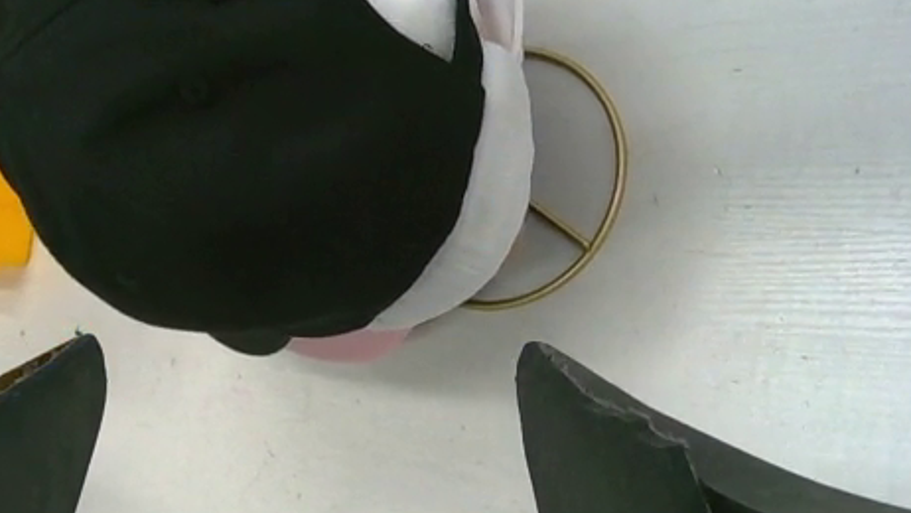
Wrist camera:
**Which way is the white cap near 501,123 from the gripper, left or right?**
right

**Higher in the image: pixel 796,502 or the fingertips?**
the fingertips

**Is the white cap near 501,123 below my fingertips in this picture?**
no

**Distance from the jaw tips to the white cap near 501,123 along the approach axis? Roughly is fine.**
11cm

